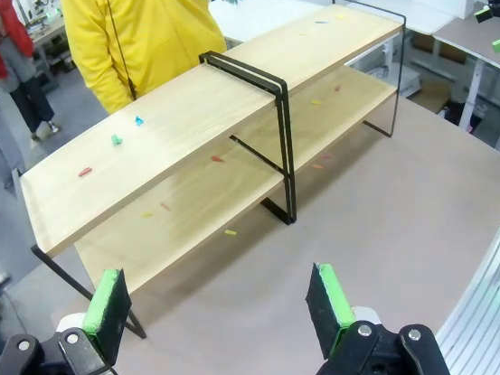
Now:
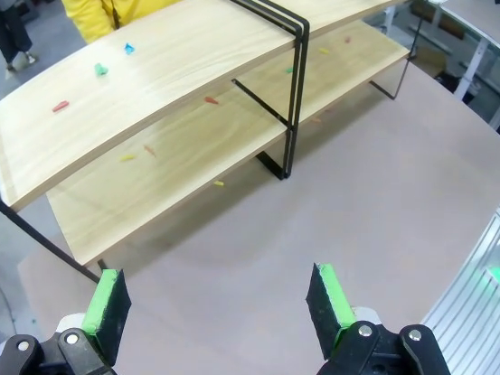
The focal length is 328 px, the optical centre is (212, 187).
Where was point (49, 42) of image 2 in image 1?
[70, 112]
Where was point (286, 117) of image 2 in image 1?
[281, 167]
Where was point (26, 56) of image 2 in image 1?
[49, 125]
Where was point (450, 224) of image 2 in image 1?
[454, 245]
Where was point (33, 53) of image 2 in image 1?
[56, 123]
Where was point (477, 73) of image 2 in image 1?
[481, 95]
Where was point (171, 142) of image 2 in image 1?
[183, 198]
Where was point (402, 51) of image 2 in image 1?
[389, 89]
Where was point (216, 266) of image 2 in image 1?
[232, 307]
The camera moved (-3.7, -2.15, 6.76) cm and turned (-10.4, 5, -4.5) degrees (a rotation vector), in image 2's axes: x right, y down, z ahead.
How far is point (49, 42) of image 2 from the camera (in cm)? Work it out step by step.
Same point in image 1: (70, 112)
Lens distortion: too large to triangulate
Depth ≈ 251.7 cm
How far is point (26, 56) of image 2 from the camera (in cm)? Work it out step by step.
Same point in image 1: (49, 125)
Lens distortion: too large to triangulate
Depth ≈ 240.0 cm
